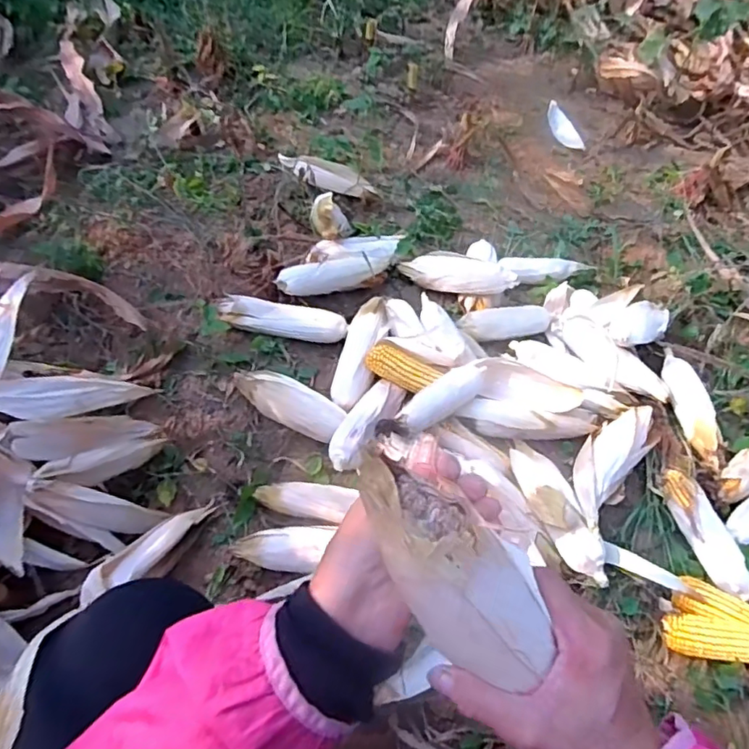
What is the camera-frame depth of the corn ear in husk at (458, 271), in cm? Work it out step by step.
Edge pixels: (397, 266), (518, 282)
Actual size across the view ≈ 24.0 cm
Size in the image = √((518 - 397)² + (282 - 266)²) = 122 px
Focal length ≈ 560 px
Depth = focal length × actual size / size in the image = 560 × 24.0 / 122 = 110.2 cm
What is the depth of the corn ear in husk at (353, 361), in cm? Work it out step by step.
Edge pixels: (379, 297), (345, 411)
Actual size across the view ≈ 21.0 cm
Size in the image = √((379 - 345)² + (411 - 297)²) = 119 px
Depth = focal length × actual size / size in the image = 560 × 21.0 / 119 = 98.8 cm
